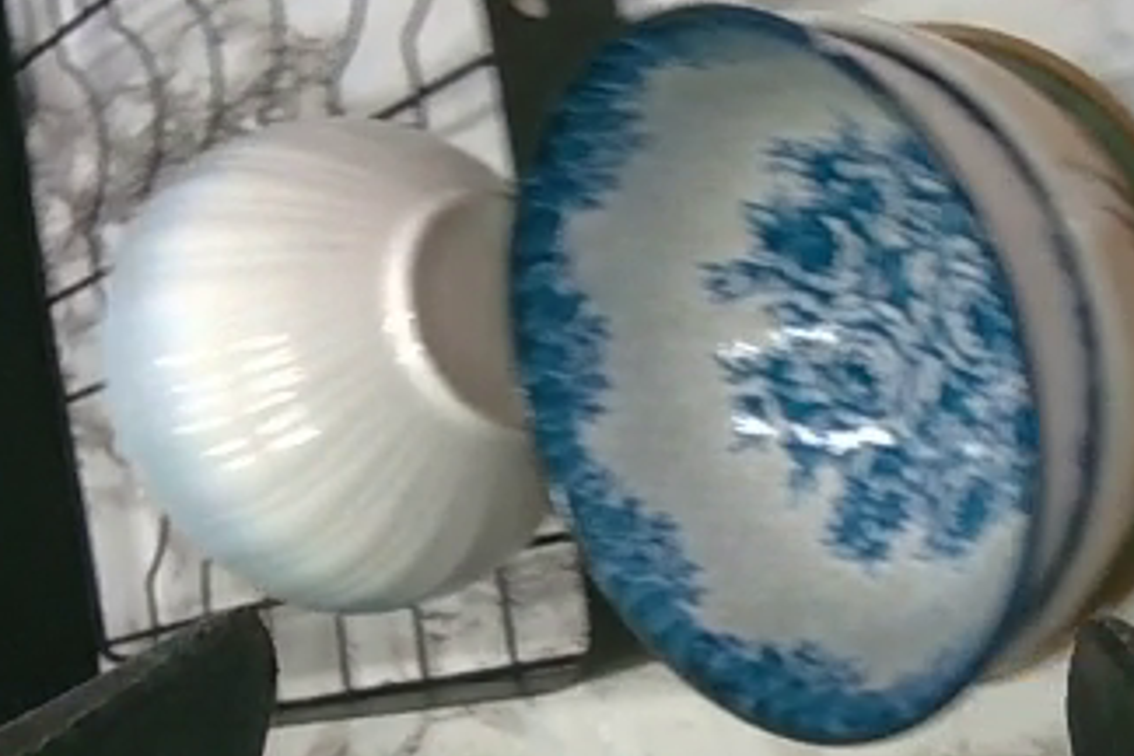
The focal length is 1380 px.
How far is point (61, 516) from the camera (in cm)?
48.8
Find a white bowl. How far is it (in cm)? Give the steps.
Location: (309, 390)
Edges: (287, 124), (345, 610)
Apparent span = sqrt((345 - 287)**2 + (610 - 124)**2) = 489 px
Real span ~ 10.7 cm
Distance from the camera = focal length * real span / apparent span = 1380 * 10.7 / 489 = 30.2 cm
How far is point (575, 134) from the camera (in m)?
0.235
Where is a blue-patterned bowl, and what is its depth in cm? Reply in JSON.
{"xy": [778, 372], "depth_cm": 26.8}
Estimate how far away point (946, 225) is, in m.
0.232
